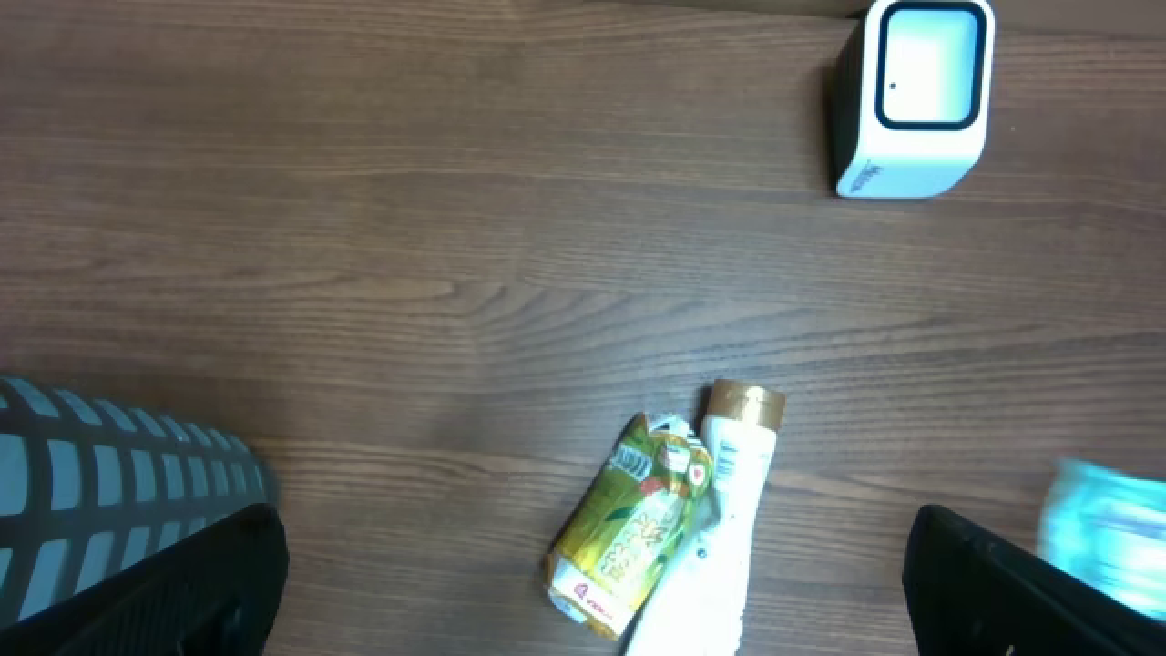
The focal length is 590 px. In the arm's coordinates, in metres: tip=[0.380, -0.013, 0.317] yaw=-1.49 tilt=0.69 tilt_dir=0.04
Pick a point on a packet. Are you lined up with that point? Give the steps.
Packet: pixel (622, 538)
Where the gripper would land if lowered straight down: (568, 487)
Gap right in the image: about 0.033 m
Gap up in the image: about -0.029 m
Image right, in the arm's axes = (cos(yaw), sin(yaw)) = (cos(-1.49), sin(-1.49)) = (0.081, -0.997)
Image up, in the arm's axes = (-sin(yaw), cos(yaw)) = (0.997, 0.081)
Move = gap right * image right + gap up * image up = 0.033 * (0.081, -0.997) + (-0.029) * (0.997, 0.081) = (-0.026, -0.035) m
Target = tip + move = (0.380, -0.013) + (-0.026, -0.035) = (0.354, -0.048) m
Length of the move = sqrt((-0.026)^2 + (-0.035)^2) = 0.044 m
Lined up (within 0.02 m)? 0.044 >= 0.02, so no
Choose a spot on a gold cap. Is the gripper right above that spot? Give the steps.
Gold cap: pixel (742, 401)
Where the gripper would land if lowered straight down: (568, 487)
Gap right in the image: about 0.110 m
Gap up in the image: about 0.055 m
Image right, in the arm's axes = (cos(yaw), sin(yaw)) = (cos(-1.49), sin(-1.49)) = (0.081, -0.997)
Image up, in the arm's axes = (-sin(yaw), cos(yaw)) = (0.997, 0.081)
Move = gap right * image right + gap up * image up = 0.110 * (0.081, -0.997) + 0.055 * (0.997, 0.081) = (0.064, -0.105) m
Target = tip + move = (0.380, -0.013) + (0.064, -0.105) = (0.444, -0.118) m
Length of the move = sqrt(0.064^2 + (-0.105)^2) = 0.123 m
Lined up (within 0.02 m)? 0.123 >= 0.02, so no
